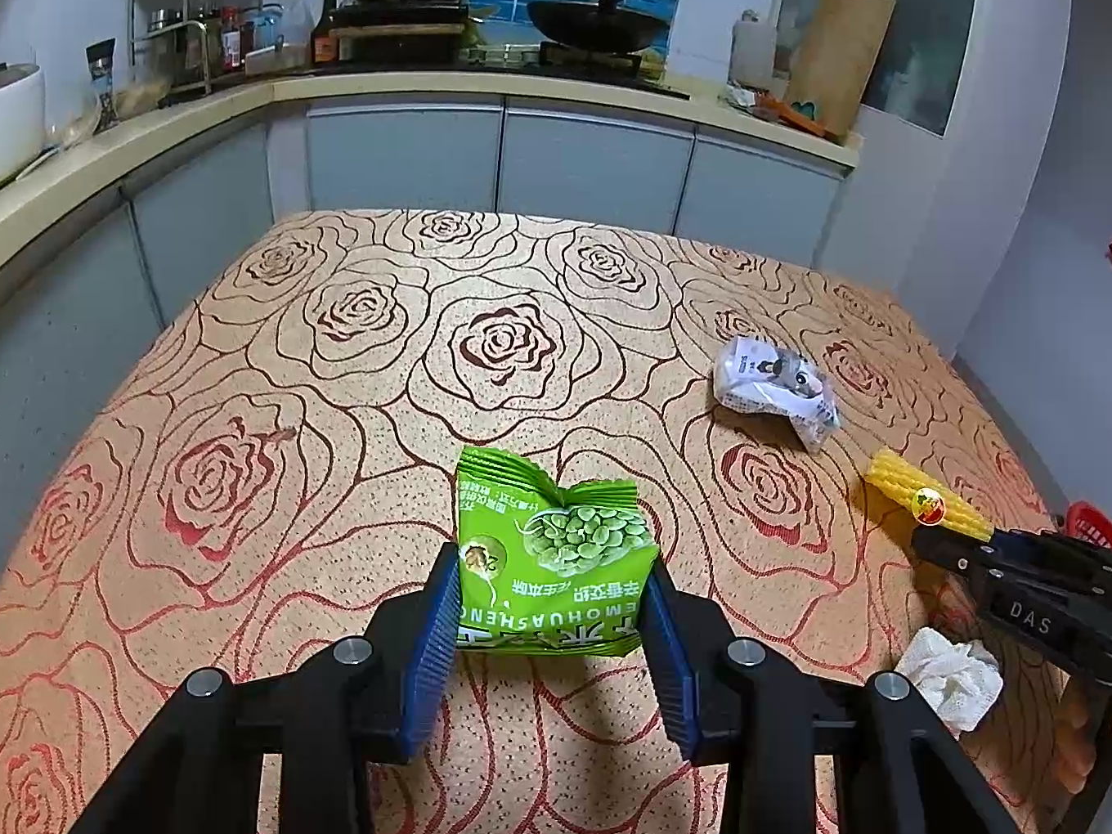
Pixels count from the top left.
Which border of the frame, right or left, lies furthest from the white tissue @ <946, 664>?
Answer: left
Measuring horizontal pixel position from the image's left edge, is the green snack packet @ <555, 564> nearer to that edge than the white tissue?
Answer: yes
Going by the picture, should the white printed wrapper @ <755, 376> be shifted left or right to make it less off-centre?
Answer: left
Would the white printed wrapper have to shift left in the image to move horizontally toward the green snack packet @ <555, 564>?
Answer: yes
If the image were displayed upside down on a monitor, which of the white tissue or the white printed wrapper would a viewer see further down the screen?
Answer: the white printed wrapper
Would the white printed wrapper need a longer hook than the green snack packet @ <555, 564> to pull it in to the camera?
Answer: yes
